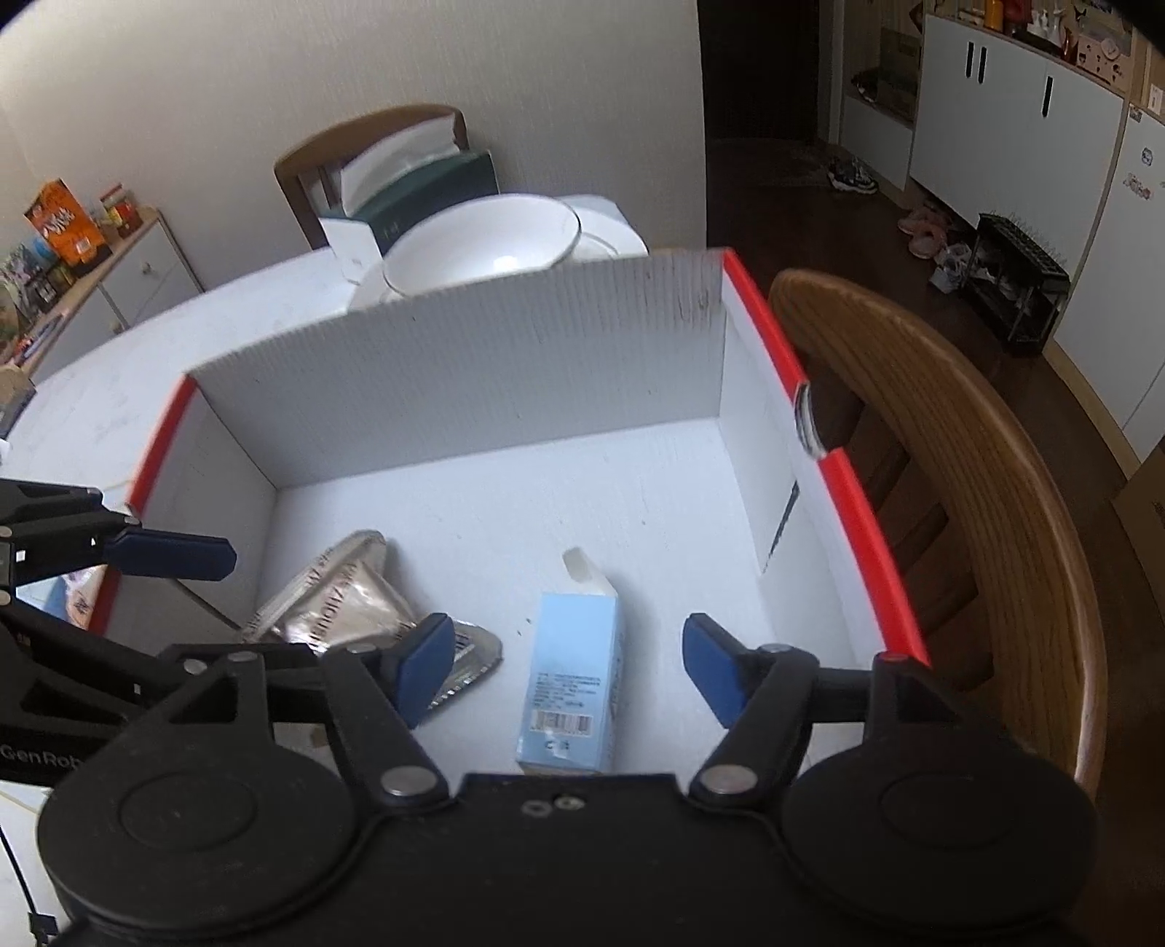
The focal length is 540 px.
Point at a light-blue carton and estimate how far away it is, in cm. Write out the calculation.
Location: (572, 693)
Edge pixels: (530, 657), (620, 666)
Size in the image = sqrt((620 - 530)^2 + (666 - 657)^2) = 90 px
True size ≈ 3.4 cm
Distance = focal length * true size / size in the image = 540 * 3.4 / 90 = 20.4 cm
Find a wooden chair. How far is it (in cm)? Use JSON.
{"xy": [969, 467], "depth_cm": 25.7}
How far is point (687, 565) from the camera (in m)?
0.249
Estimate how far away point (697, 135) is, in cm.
98.5
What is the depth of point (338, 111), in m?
0.843
